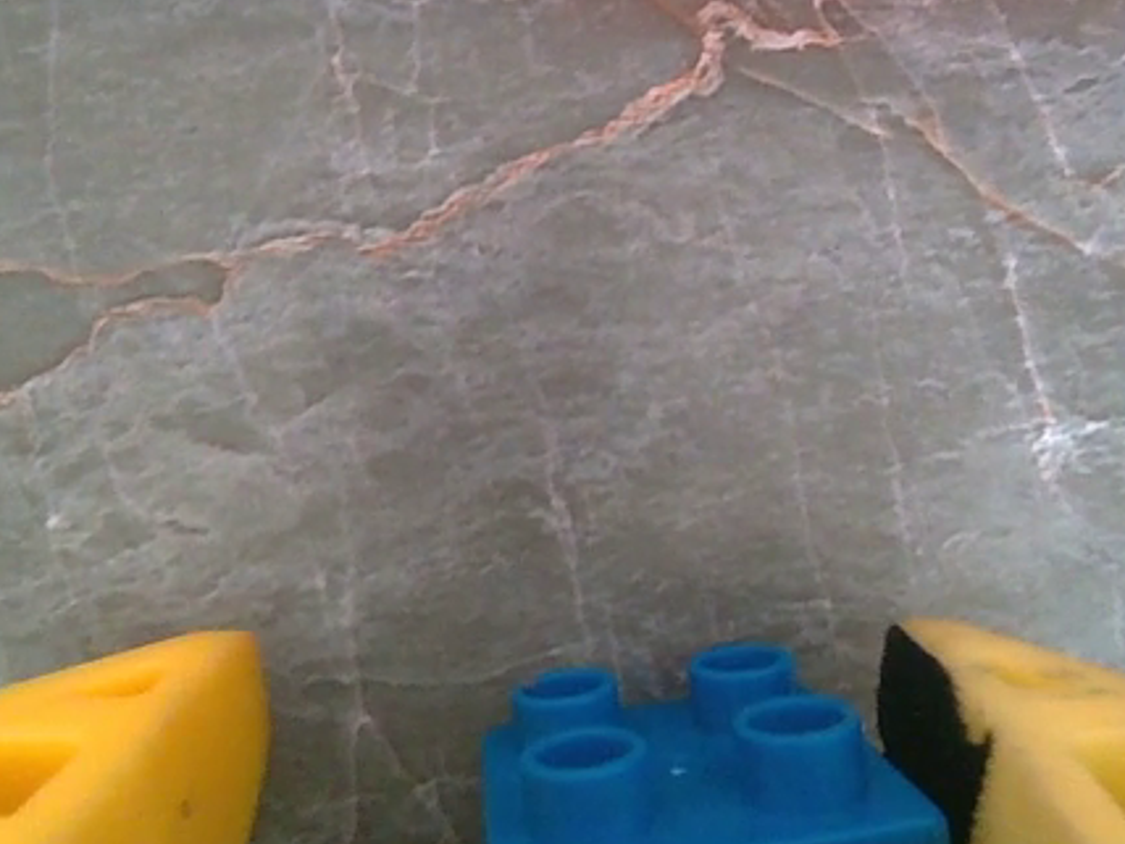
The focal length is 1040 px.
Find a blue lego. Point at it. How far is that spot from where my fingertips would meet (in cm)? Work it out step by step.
Where the fingertips would meet: pixel (565, 679), depth ≈ 9.4 cm
Blue lego: pixel (718, 826), depth ≈ 7.1 cm
Ahead = object depth - fingertip depth = 7.1 - 9.4 = -2.3 cm
Right of the fingertips ≈ 1.0 cm
Down from the fingertips ≈ 0.2 cm
Distance = √(ahead² + right² + down²) = √((-2.3)² + 1.0² + 0.2²) = 2.5 cm
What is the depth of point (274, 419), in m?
0.098
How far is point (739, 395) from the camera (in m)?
0.102
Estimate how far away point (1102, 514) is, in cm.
10.4
